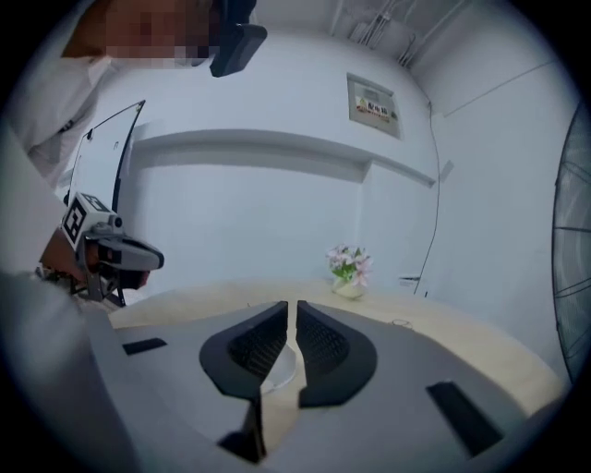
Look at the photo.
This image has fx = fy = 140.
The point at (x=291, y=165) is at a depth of 85.4 cm.
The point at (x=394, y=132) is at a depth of 79.3 cm.
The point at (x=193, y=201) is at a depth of 79.4 cm.
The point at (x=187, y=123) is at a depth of 60.7 cm.
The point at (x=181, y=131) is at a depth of 60.6 cm.
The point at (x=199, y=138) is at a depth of 69.7 cm.
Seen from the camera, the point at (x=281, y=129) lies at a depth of 67.4 cm.
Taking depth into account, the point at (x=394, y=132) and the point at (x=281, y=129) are 87.0 cm apart.
